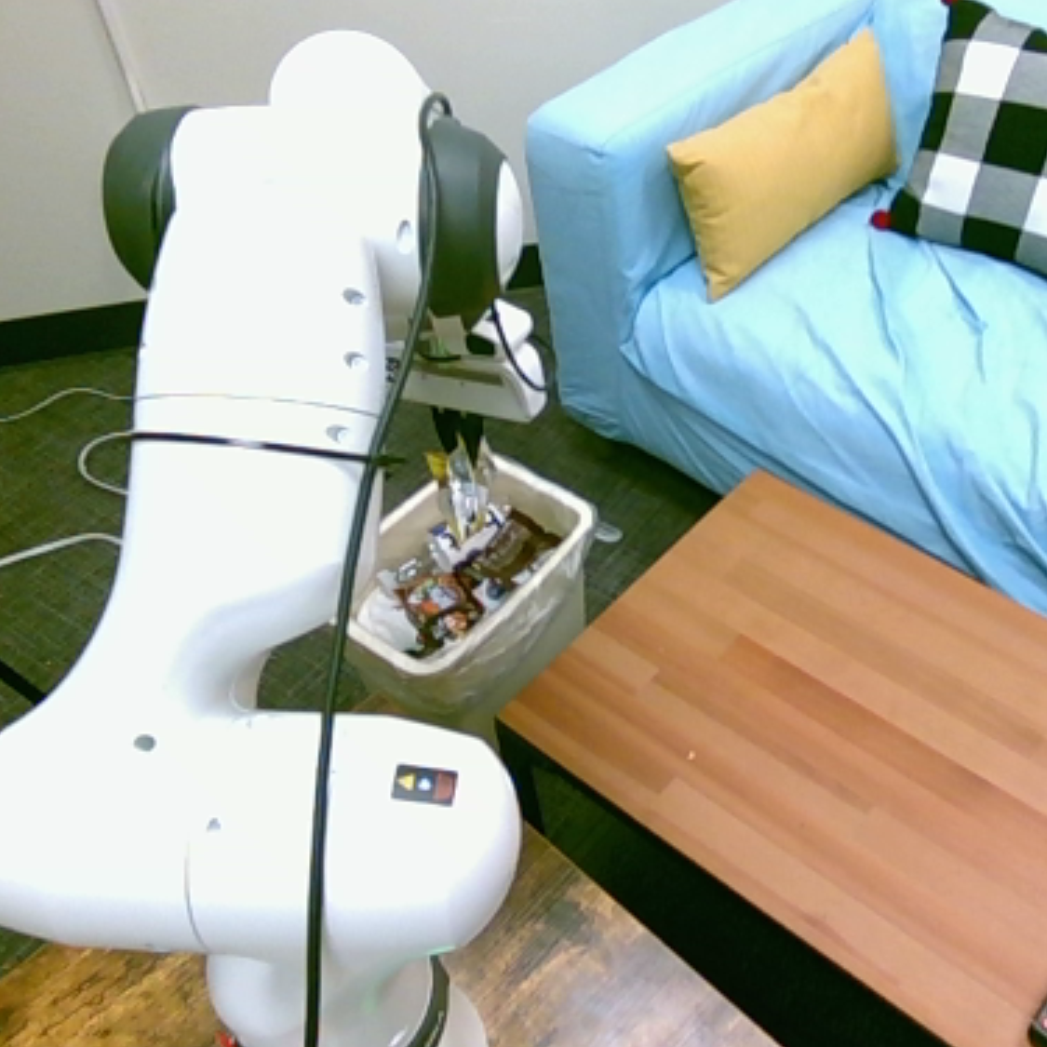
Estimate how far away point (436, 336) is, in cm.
99.6
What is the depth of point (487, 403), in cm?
114.8
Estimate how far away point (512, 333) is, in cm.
109.8
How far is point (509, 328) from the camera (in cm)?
110.3
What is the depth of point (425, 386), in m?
1.16
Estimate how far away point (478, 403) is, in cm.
115.2
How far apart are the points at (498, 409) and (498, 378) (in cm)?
3.6
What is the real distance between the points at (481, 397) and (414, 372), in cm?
7.9
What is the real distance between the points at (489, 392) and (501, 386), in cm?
1.6
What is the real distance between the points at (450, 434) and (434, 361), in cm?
10.5
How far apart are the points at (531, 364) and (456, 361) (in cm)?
7.7
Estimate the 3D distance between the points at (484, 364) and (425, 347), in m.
0.06
